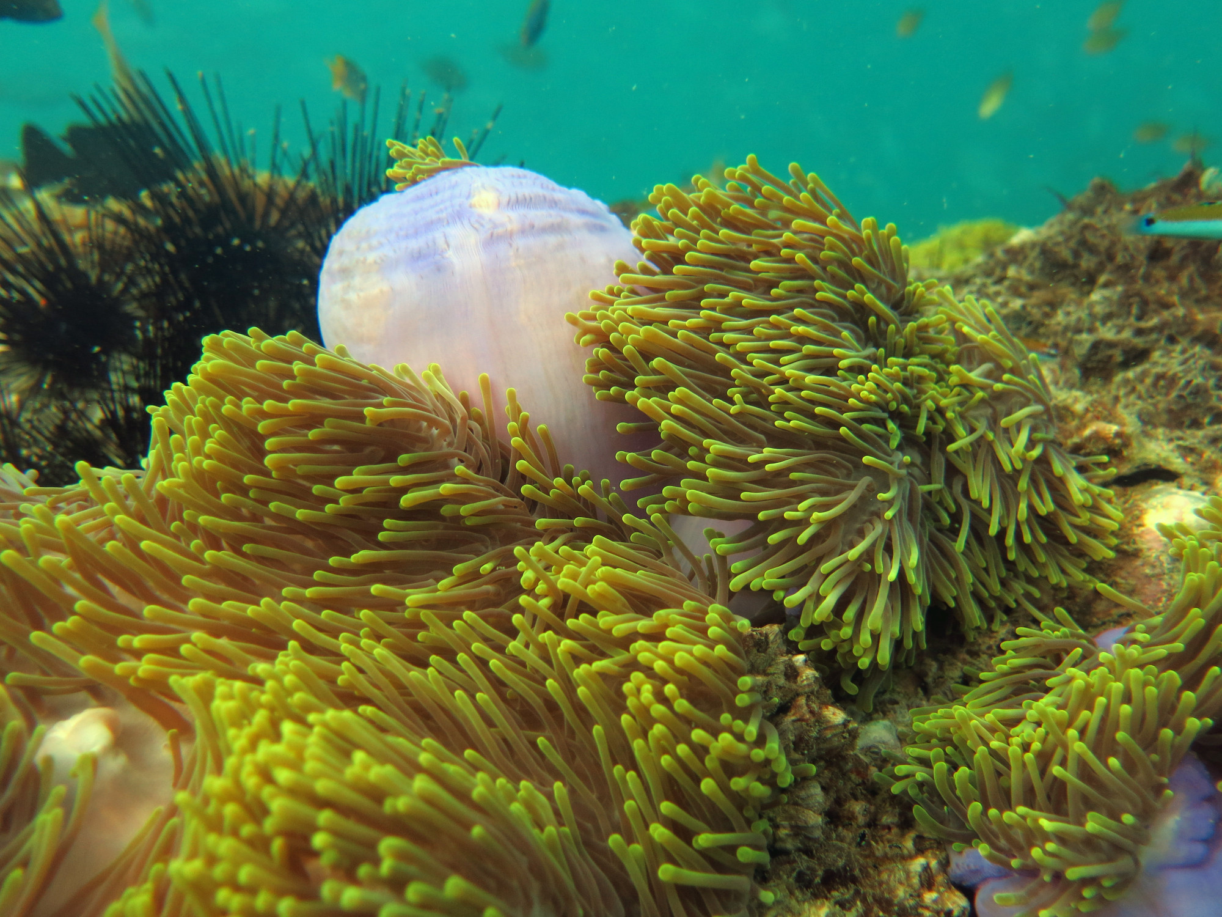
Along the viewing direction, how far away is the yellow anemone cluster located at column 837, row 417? about 28.7 centimeters
